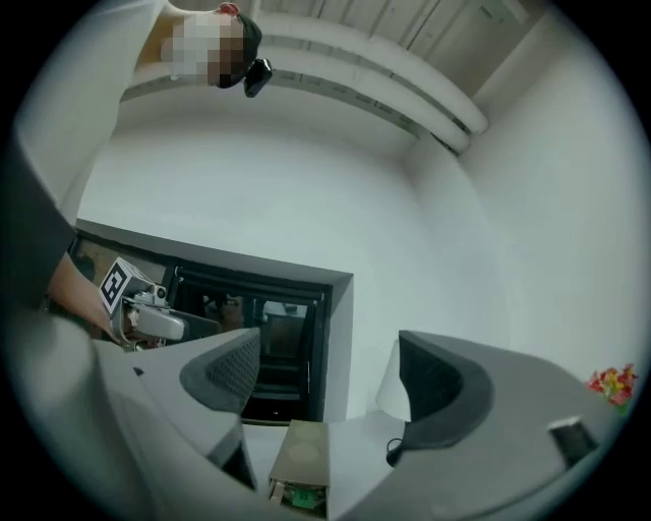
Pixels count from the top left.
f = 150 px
### What distance separates the point at <283, 155> from the camera in inches? Digits only.
32.0

### What distance separates the point at <426, 152> from the camera in inches? Digits only.
38.7

### What distance separates the point at <240, 247> from the camera in inches? Digits only.
21.5

### What distance separates the point at <312, 303> from the camera in inches? Digits only.
33.3

